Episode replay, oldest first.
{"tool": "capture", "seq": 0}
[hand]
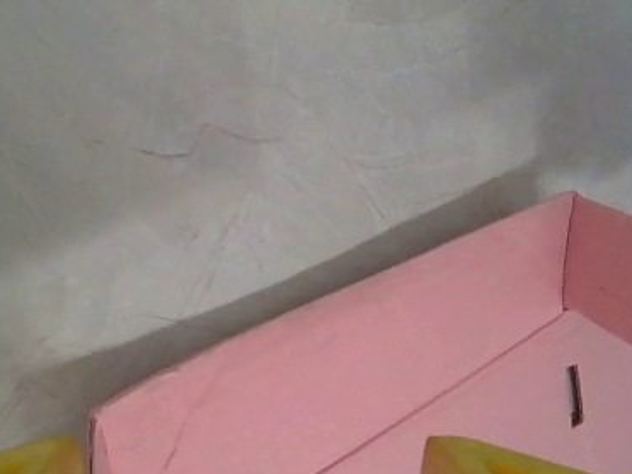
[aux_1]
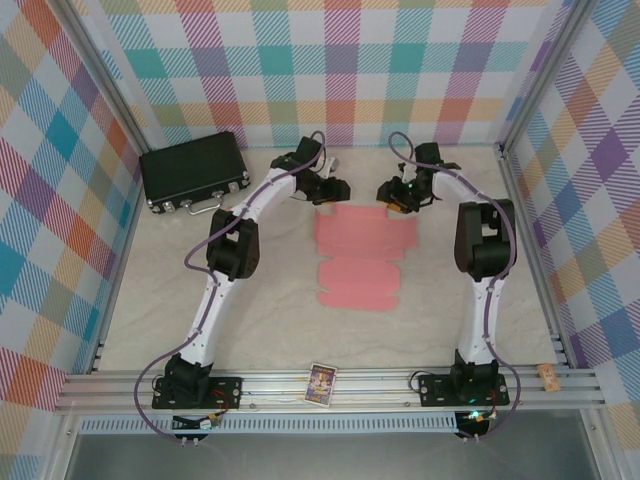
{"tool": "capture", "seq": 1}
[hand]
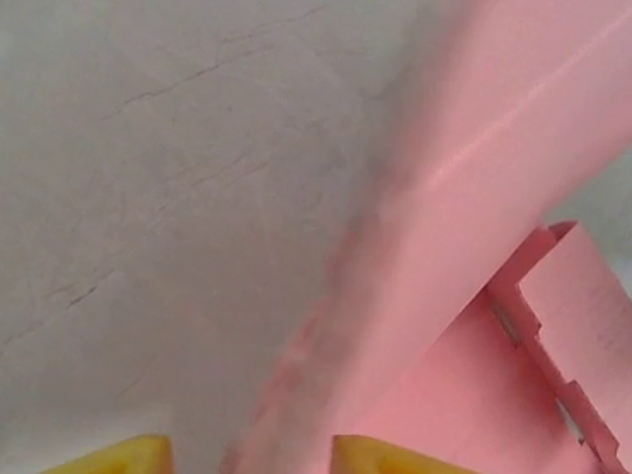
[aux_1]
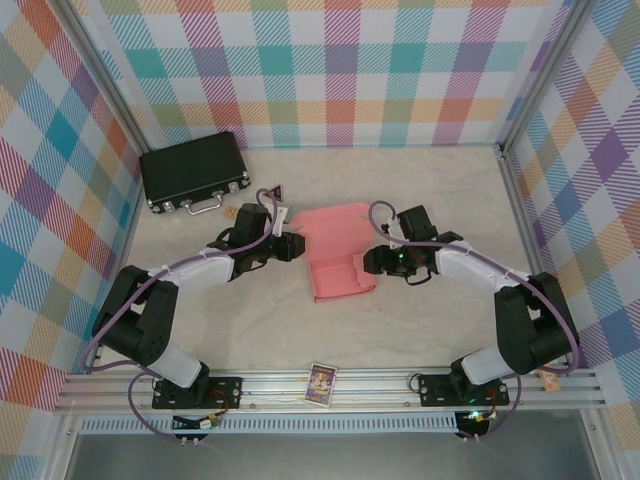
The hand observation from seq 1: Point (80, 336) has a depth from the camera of 172 mm.
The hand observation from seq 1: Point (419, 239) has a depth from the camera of 247 mm.
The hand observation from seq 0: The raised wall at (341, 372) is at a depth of 153 mm.
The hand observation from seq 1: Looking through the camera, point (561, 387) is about 234 mm away.
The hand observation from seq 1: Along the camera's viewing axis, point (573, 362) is 220 mm out.
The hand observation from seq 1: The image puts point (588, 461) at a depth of 265 mm.
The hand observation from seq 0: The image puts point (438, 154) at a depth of 171 mm.
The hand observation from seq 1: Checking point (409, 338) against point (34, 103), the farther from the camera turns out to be point (409, 338).
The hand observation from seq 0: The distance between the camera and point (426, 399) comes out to 174 mm.
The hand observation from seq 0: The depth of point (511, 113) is 190 mm.
